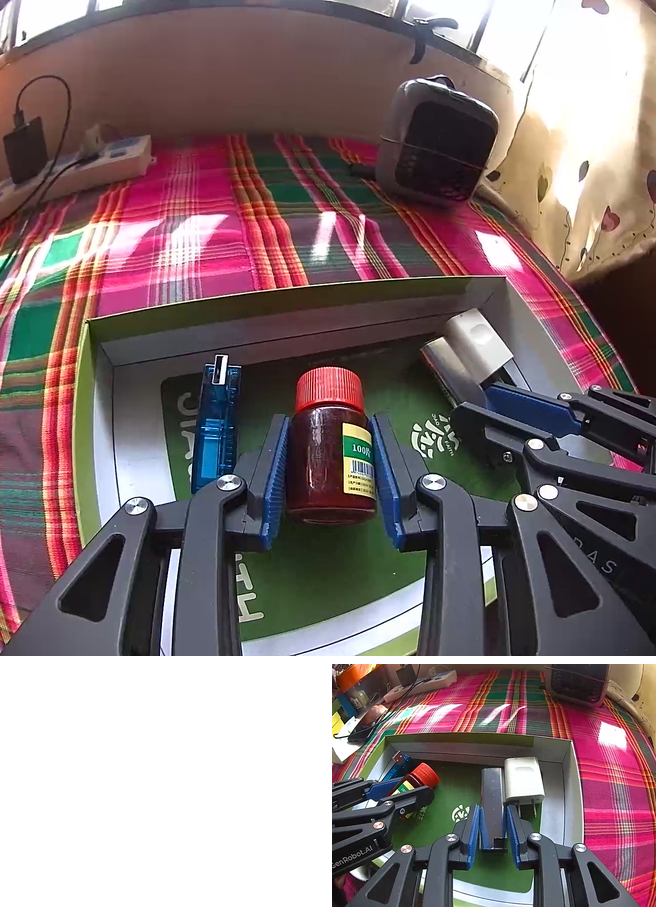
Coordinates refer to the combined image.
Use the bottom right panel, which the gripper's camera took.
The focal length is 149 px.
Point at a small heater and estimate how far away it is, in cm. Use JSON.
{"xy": [577, 667], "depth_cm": 16.6}
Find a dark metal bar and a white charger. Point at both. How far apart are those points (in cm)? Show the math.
Dark metal bar: at (492, 797), depth ~ 12.5 cm
White charger: at (523, 778), depth ~ 12.4 cm
Gap in the image plane ~ 3.1 cm
Depth gap = 12.5 - 12.4 = 0.1 cm
Straight-line distance = sqrt(gap in the image plane**2 + depth gap**2) = sqrt(3.1**2 + 0.1**2) = 3.1 cm
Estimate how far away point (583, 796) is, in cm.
12.9
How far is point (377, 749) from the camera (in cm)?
16.4
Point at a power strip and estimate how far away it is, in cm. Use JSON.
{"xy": [422, 684], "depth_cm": 32.4}
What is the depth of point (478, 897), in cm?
8.8
